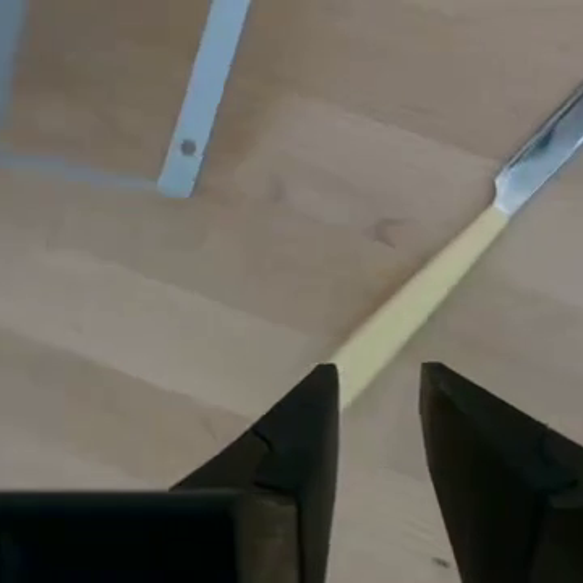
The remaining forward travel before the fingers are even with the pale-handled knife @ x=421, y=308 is 4.6 in.
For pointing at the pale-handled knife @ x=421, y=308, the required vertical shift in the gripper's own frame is down.
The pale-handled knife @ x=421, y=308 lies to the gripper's right.
